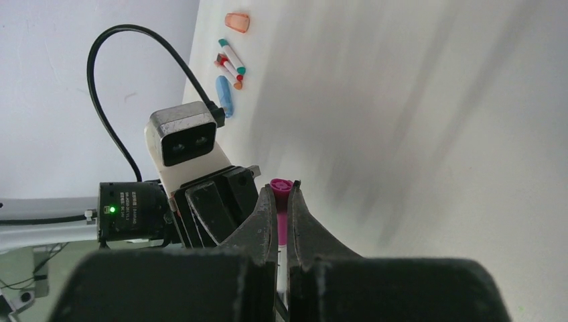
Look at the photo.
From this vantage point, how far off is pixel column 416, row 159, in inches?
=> About 8.3 inches.
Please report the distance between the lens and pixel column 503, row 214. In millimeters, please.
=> About 165 millimeters.
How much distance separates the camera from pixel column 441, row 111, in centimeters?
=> About 19.6 centimeters.
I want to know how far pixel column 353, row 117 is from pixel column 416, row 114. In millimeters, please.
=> About 61 millimeters.
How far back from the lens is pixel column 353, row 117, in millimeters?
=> About 261 millimeters.
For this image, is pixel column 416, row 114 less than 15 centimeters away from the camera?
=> No.
